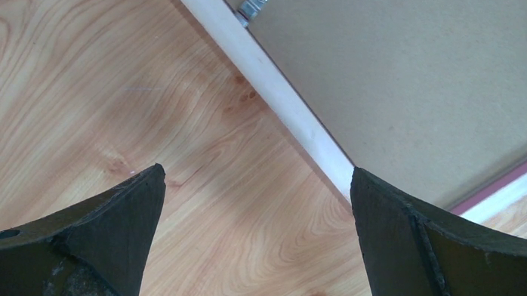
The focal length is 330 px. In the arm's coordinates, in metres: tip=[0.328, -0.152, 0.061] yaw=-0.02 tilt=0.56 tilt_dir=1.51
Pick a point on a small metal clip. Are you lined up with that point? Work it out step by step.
Small metal clip: pixel (250, 7)
Going straight down, the gripper lands at: (254, 136)
Offset right in the picture ≈ -0.003 m
Offset up in the picture ≈ 0.073 m
Picture right, in the arm's axes = (cos(yaw), sin(yaw)) = (cos(-0.02), sin(-0.02)) = (1.000, -0.020)
Picture up, in the arm's axes = (-sin(yaw), cos(yaw)) = (0.020, 1.000)
Move = offset right × picture right + offset up × picture up = -0.003 × (1.000, -0.020) + 0.073 × (0.020, 1.000) = (-0.002, 0.073) m
Target = tip + move = (0.328, -0.152) + (-0.002, 0.073) = (0.326, -0.079) m
Distance to move = √((-0.002)² + 0.073²) = 0.073 m
Lined up (within 0.02 m)? 0.073 ≥ 0.02, so no
